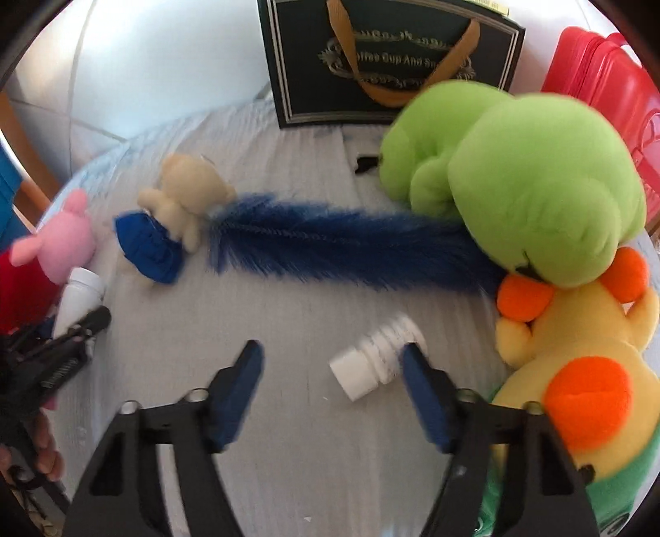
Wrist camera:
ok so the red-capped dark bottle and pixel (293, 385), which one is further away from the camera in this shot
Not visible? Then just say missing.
missing
Does the blue dress fall at a range of less than 4 in from the camera? Answer yes or no. Not visible? Then just say missing.
no
What is the depth value of the small ribbed white bottle located at (378, 355)? Report lengths in inches. No need to be exact. Not visible? Then just say missing.
5 in
